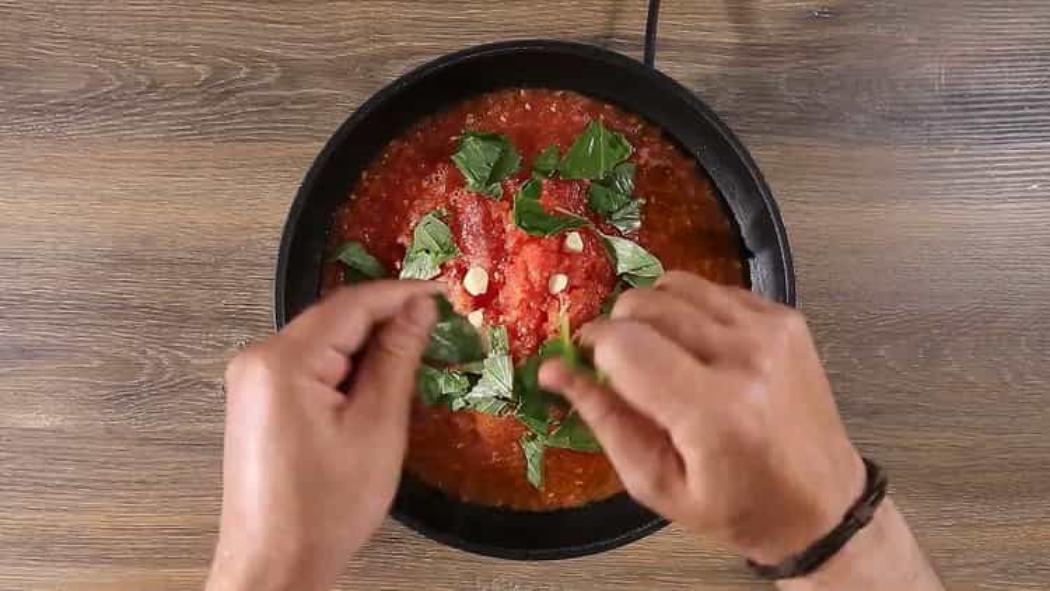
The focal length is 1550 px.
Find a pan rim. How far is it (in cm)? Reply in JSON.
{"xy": [492, 52], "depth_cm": 83.0}
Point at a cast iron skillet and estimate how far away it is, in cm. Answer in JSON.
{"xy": [548, 74], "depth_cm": 86.0}
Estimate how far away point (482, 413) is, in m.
0.848
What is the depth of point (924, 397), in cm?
92.7
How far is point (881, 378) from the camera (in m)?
0.924
